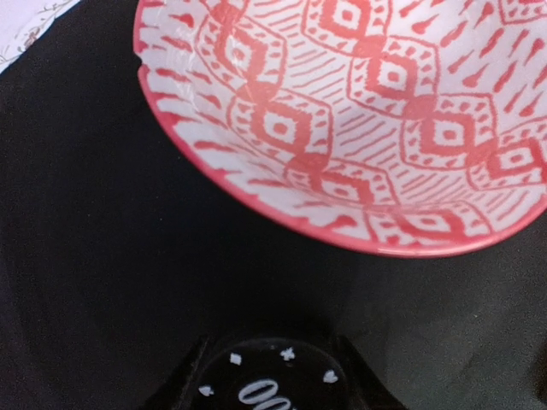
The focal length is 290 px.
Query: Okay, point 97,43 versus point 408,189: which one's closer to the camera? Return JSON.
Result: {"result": "point 408,189"}
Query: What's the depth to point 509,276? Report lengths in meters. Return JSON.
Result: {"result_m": 0.090}
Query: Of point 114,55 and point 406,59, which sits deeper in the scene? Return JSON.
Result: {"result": "point 114,55"}
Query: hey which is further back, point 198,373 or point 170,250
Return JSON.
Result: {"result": "point 170,250"}
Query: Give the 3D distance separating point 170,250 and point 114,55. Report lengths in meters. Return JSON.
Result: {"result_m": 0.100}
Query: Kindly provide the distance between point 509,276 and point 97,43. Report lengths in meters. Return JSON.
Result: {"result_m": 0.224}
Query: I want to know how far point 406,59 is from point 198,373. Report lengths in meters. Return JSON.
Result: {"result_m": 0.128}
